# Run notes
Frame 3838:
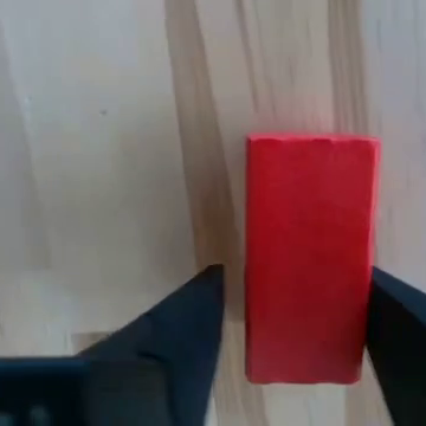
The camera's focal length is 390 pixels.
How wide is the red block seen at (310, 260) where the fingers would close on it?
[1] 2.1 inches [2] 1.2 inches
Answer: 2
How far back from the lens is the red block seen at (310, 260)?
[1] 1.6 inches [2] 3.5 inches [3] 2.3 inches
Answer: 2
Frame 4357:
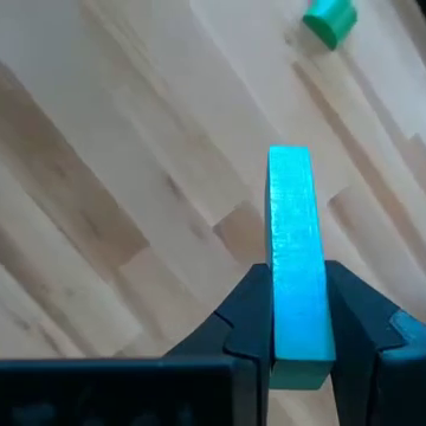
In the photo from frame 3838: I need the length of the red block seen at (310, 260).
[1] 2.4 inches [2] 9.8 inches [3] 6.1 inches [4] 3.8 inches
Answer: 1
